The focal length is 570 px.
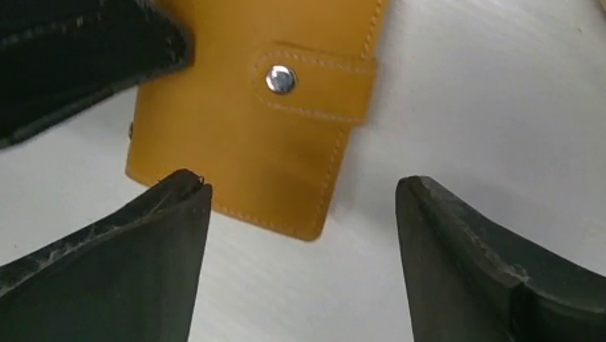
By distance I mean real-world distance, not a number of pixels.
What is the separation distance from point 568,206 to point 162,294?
0.141 meters

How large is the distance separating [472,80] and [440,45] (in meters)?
0.016

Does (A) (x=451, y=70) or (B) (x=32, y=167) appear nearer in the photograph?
(A) (x=451, y=70)

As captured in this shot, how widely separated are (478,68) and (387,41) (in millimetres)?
31

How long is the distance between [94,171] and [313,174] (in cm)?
9.3

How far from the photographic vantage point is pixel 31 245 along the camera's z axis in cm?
24.3

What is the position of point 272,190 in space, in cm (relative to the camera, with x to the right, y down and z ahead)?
(-1.0, 0.6, 19.5)

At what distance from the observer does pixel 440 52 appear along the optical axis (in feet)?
0.612

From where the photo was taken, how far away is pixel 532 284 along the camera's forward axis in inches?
3.06

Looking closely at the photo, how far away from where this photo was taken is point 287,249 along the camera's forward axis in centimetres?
21.8

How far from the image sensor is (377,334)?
0.717ft

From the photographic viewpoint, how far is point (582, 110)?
0.182 m

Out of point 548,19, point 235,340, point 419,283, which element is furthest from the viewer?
point 235,340

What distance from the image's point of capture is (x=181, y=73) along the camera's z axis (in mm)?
192

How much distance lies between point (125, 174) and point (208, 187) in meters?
0.075

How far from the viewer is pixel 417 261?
12.7 cm

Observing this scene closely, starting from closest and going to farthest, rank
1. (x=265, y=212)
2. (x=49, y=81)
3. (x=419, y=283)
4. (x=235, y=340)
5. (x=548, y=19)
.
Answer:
1. (x=419, y=283)
2. (x=49, y=81)
3. (x=548, y=19)
4. (x=265, y=212)
5. (x=235, y=340)

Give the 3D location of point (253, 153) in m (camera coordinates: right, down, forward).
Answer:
(-0.016, -0.006, 0.193)

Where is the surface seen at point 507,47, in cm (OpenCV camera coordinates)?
(6.6, -4.0, 18.2)

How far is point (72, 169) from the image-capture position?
0.752ft

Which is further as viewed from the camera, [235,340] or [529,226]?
[235,340]

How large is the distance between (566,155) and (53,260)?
15.9 cm
